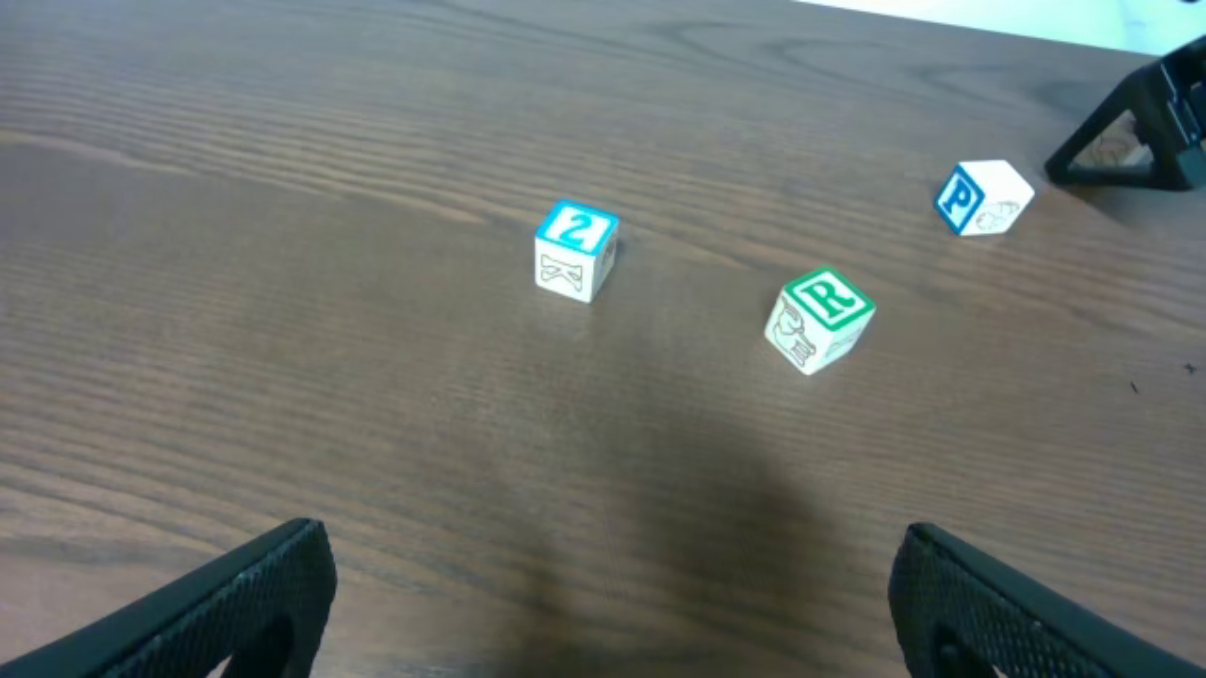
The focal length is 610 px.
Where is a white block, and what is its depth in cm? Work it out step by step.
Location: (579, 232)
Edge pixels: (558, 293), (589, 208)
Apparent span = sqrt((589 - 558)^2 + (293 - 208)^2) = 90 px
True span ≈ 4.1 cm
Distance = focal length * true span / apparent span = 610 * 4.1 / 90 = 27.8 cm
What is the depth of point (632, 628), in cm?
19.7
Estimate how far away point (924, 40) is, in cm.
49.3
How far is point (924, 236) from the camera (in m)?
0.334
